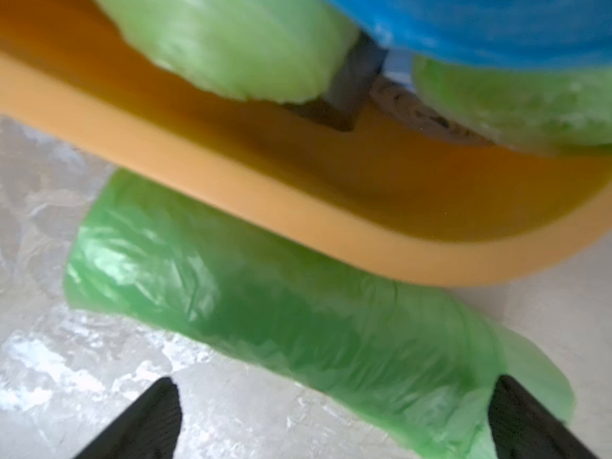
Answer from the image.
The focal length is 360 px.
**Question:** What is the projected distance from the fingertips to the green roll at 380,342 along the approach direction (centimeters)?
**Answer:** 1.7 centimeters or so.

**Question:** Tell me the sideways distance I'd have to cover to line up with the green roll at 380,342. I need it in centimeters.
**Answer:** Best guess: 1.3 centimeters to the right.

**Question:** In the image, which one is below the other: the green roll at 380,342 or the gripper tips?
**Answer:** The gripper tips appear below the green roll at 380,342 in the image.

